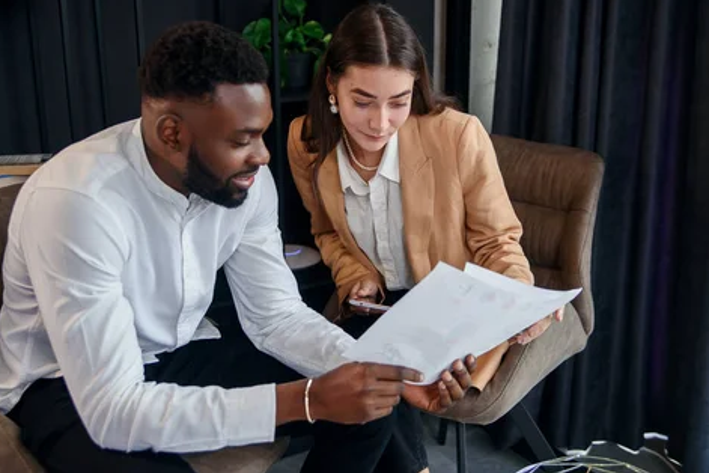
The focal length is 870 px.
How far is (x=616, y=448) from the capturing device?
226cm

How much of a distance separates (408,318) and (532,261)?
0.92 metres

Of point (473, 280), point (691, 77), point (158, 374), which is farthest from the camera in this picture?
point (691, 77)

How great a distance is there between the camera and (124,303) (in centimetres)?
133

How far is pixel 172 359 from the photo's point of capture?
5.27 feet

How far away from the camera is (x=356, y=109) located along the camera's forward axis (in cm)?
177

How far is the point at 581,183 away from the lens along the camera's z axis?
195 centimetres

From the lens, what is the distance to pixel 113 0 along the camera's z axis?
219cm

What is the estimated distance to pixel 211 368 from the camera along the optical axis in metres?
1.62

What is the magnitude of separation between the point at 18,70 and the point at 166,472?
48.1 inches

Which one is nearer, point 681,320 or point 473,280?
point 473,280

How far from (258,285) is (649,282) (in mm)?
994

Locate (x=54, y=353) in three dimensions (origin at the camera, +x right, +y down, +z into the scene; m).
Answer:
(-0.46, 0.18, 1.37)

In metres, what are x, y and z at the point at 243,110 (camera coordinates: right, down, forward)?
(-0.17, -0.19, 1.31)

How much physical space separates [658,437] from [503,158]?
2.86 feet

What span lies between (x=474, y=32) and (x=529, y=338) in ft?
3.34

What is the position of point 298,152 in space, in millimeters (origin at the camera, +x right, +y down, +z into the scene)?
(-128, -192, 1992)

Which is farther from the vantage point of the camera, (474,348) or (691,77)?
(691,77)

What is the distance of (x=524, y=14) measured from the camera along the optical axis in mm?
2152

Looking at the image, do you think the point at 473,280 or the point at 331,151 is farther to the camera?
the point at 331,151

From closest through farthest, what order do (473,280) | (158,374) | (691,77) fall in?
(473,280), (158,374), (691,77)

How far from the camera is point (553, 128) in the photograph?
6.91ft

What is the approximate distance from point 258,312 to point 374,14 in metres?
0.65
